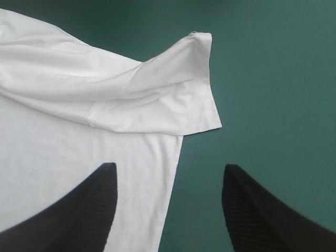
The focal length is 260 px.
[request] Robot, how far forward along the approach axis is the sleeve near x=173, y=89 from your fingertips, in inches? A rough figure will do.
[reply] 11 inches.
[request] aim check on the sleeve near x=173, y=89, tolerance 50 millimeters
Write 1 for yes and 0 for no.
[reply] 1
